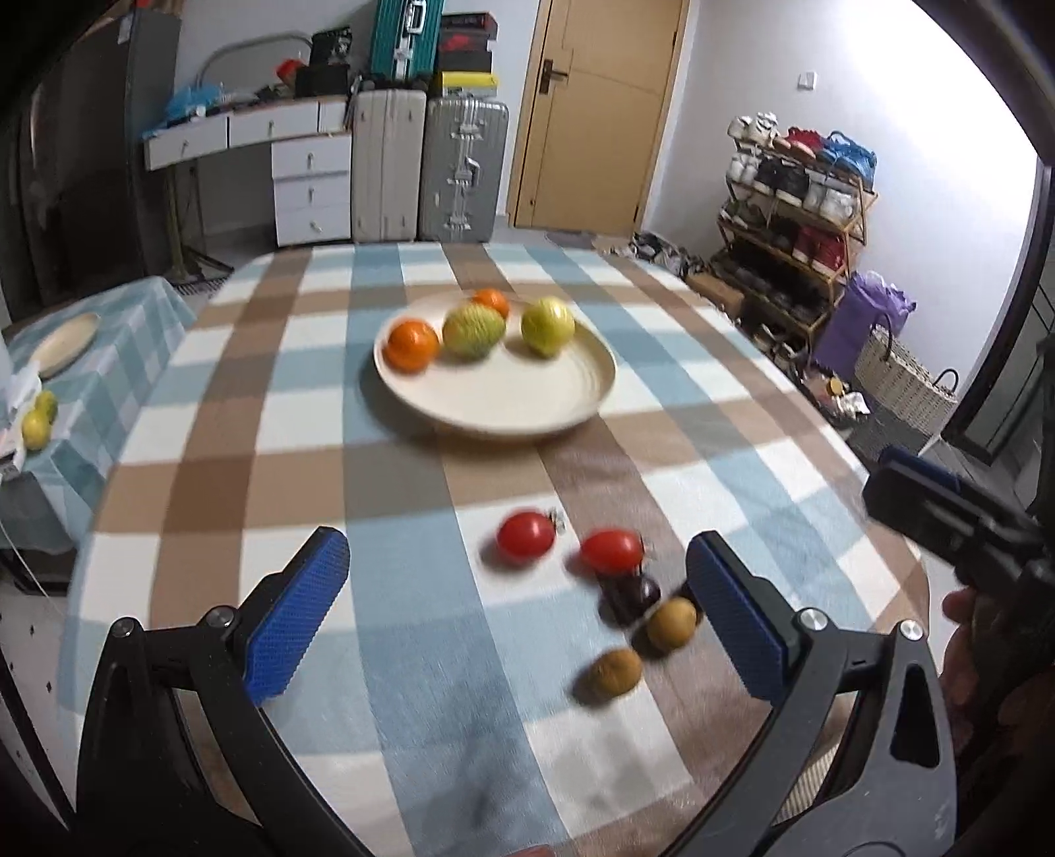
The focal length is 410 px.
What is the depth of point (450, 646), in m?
0.172
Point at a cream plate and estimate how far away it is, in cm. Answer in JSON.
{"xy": [511, 394], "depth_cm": 32.1}
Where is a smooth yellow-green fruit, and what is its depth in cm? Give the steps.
Location: (547, 325)
Edge pixels: (528, 345), (567, 306)
Apparent size = sqrt((567 - 528)^2 + (345 - 306)^2) = 55 px
True size: about 5.0 cm
Depth = focal length * true size / apparent size = 410 * 5.0 / 55 = 37.3 cm
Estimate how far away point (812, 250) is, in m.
1.174
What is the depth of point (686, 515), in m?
0.255
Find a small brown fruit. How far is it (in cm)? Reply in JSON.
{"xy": [672, 626], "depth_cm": 16.9}
